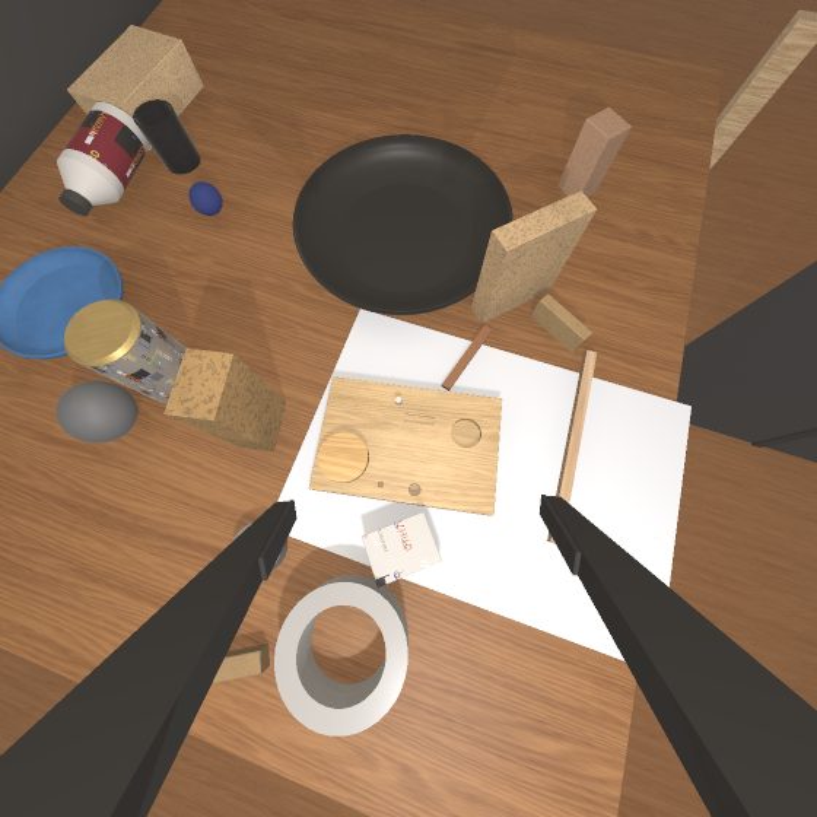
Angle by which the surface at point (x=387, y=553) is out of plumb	90°
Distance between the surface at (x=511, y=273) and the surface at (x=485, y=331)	3.2 inches
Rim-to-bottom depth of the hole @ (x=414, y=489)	0.4 inches
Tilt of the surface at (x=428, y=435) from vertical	90°
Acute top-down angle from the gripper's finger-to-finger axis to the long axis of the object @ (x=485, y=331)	54°
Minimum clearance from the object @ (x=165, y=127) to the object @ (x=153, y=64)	1.2 inches
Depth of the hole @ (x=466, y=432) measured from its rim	0.3 inches
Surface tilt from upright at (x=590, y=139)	0°
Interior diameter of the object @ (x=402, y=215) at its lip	10.6 inches
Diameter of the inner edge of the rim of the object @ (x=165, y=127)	1.8 inches
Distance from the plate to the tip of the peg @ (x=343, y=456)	0.4 inches
